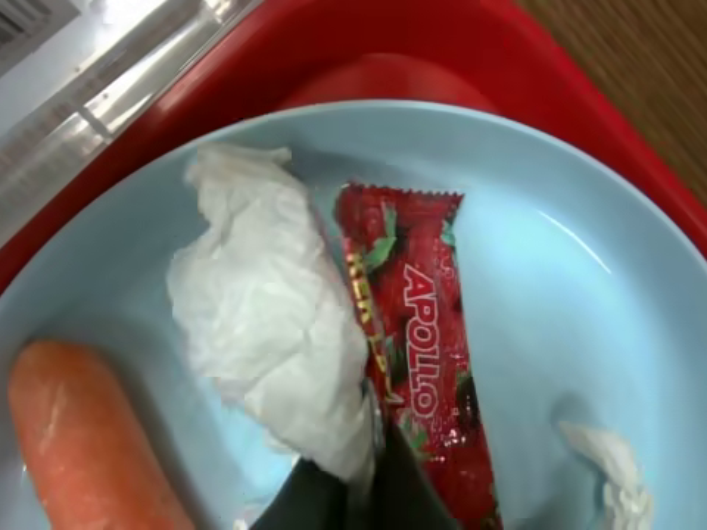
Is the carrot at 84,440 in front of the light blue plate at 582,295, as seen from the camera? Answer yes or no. yes
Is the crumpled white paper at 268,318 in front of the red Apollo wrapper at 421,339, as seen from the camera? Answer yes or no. yes
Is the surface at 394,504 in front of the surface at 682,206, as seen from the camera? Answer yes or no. yes
